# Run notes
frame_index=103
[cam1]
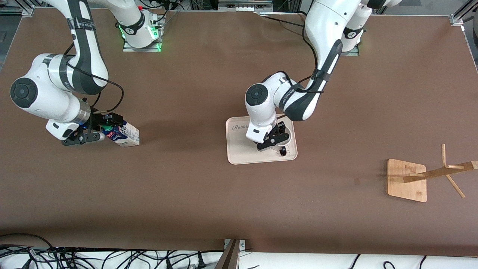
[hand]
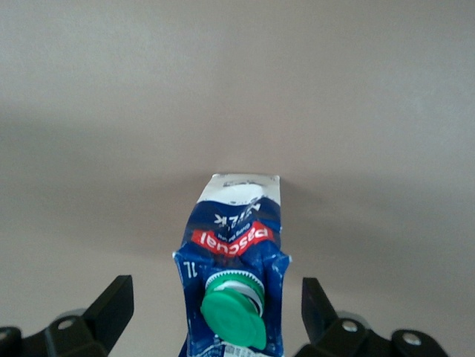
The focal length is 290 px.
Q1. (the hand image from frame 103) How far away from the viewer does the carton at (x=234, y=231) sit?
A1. 17.9 centimeters.

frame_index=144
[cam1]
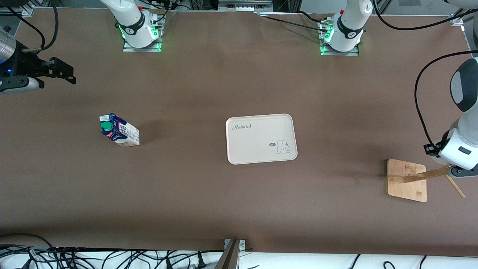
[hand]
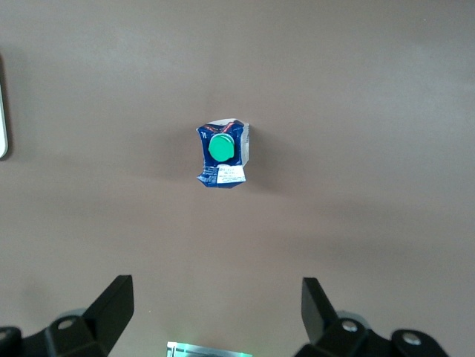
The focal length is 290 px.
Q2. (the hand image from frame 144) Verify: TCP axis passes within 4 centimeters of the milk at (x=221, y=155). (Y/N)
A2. N.

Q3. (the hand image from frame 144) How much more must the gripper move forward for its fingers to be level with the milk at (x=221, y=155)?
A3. 19.9 centimeters.

